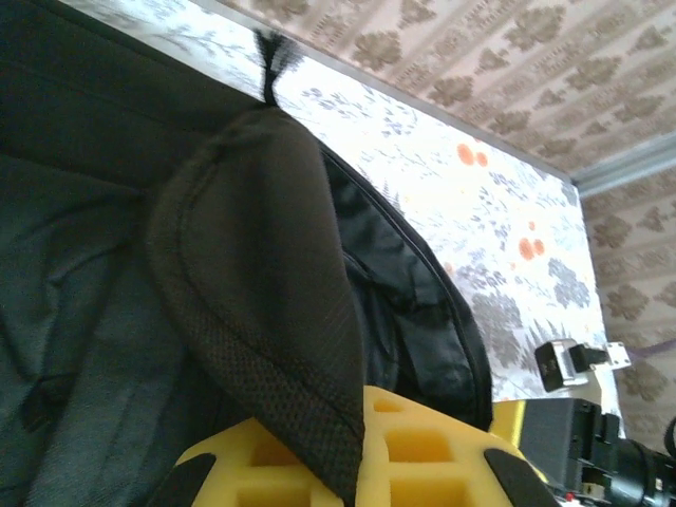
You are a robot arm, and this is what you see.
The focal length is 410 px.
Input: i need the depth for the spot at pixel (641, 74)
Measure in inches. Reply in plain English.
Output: In this image, the depth of the spot at pixel (641, 74) is roughly 22.9 in.
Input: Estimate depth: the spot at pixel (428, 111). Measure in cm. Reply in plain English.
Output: In camera coordinates, the spot at pixel (428, 111) has a depth of 62.1 cm.
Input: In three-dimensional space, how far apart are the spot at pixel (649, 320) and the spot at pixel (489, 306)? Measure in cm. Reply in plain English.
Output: The straight-line distance between the spot at pixel (649, 320) and the spot at pixel (489, 306) is 38.4 cm.
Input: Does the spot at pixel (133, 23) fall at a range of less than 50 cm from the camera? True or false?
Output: true
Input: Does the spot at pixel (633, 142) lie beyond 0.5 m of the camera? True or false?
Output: true
